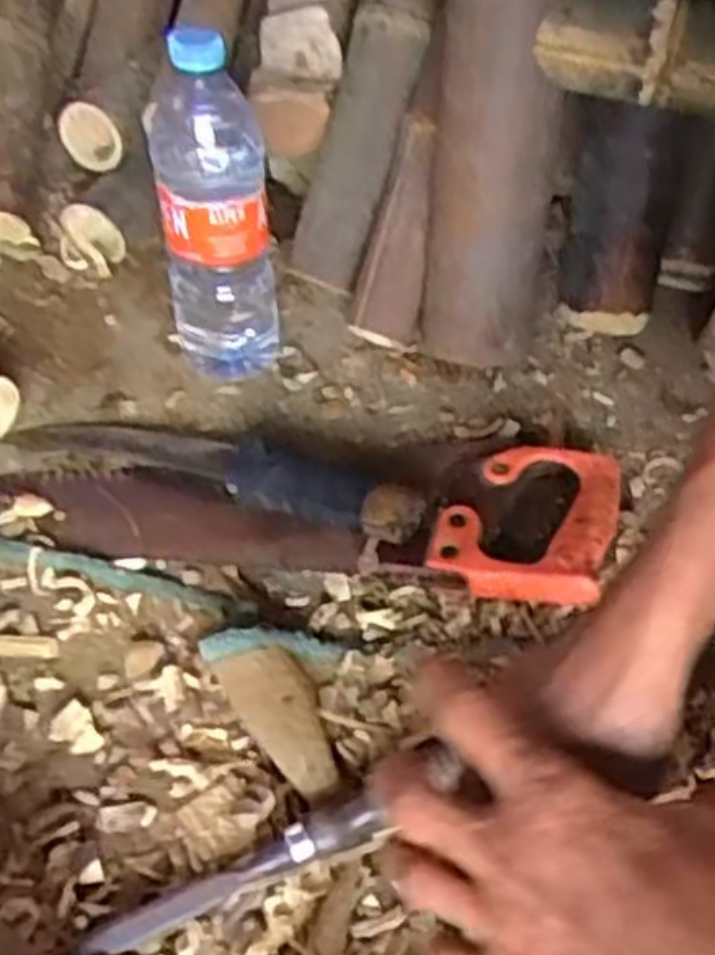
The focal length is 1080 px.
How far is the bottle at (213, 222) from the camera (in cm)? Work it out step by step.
Endpoints: (189, 26), (242, 379)
Physical size ≈ 23.7 cm
Apparent size = √((242 - 189)² + (379 - 26)²) = 357 px
Depth = focal length × physical size / apparent size = 1080 × 23.7 / 357 = 71.7 cm
